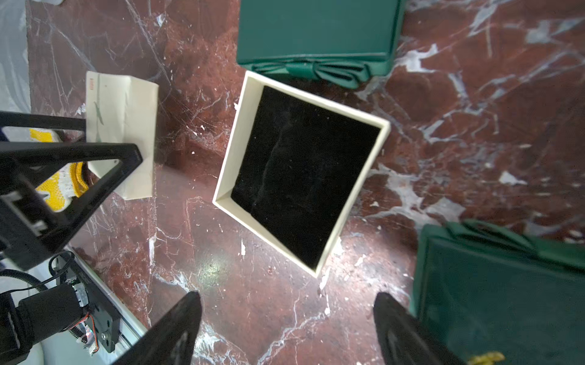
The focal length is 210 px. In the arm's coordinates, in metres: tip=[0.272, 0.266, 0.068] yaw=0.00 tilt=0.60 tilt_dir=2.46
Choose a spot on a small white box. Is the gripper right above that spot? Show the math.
Small white box: at (254, 81)
Going straight down, the gripper lands at: (307, 273)
Gap right in the image ≈ -0.037 m
Gap up in the image ≈ 0.104 m
Image right, in the arm's axes = (cos(yaw), sin(yaw)) = (cos(0.00), sin(0.00)) = (1.000, 0.000)
Image up, in the arm's axes = (-sin(yaw), cos(yaw)) = (0.000, 1.000)
Move = gap right · image right + gap up · image up = -0.037 · (1.000, 0.000) + 0.104 · (0.000, 1.000) = (-0.037, 0.104) m
Target = tip + move = (0.272, 0.266) + (-0.037, 0.104) = (0.235, 0.370) m
Distance to move = √((-0.037)² + 0.104²) = 0.110 m
Lined up (within 0.02 m)? 0.110 ≥ 0.02, so no
